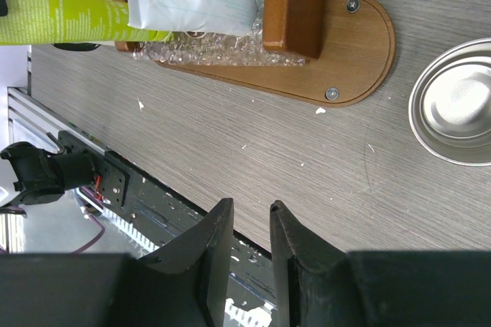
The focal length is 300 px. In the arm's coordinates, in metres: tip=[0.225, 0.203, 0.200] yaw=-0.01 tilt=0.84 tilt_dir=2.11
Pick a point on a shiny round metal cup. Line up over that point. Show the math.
Shiny round metal cup: at (479, 98)
Going straight down, the gripper lands at: (342, 155)
Gap right in the picture ~ 0.111 m
Gap up in the picture ~ 0.057 m
Picture right, in the arm's axes = (cos(yaw), sin(yaw)) = (cos(-0.01), sin(-0.01)) = (1.000, -0.010)
Picture up, in the arm's axes = (-sin(yaw), cos(yaw)) = (0.010, 1.000)
Move = gap right * picture right + gap up * picture up = 0.111 * (1.000, -0.010) + 0.057 * (0.010, 1.000) = (0.112, 0.056) m
Goal = tip + move = (0.225, 0.203) + (0.112, 0.056) = (0.337, 0.259) m
Length of the move = sqrt(0.112**2 + 0.056**2) = 0.125 m
Lined up before the move (within 0.02 m)? 0.125 >= 0.02, so no
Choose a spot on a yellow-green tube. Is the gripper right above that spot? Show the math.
Yellow-green tube: at (41, 20)
Going straight down, the gripper lands at: (342, 155)
Gap right in the picture ~ -0.166 m
Gap up in the picture ~ 0.108 m
Picture right, in the arm's axes = (cos(yaw), sin(yaw)) = (cos(-0.01), sin(-0.01)) = (1.000, -0.010)
Picture up, in the arm's axes = (-sin(yaw), cos(yaw)) = (0.010, 1.000)
Move = gap right * picture right + gap up * picture up = -0.166 * (1.000, -0.010) + 0.108 * (0.010, 1.000) = (-0.165, 0.110) m
Goal = tip + move = (0.225, 0.203) + (-0.165, 0.110) = (0.060, 0.313) m
Length of the move = sqrt((-0.165)**2 + 0.110**2) = 0.198 m
Lined up (within 0.02 m)? 0.198 >= 0.02, so no
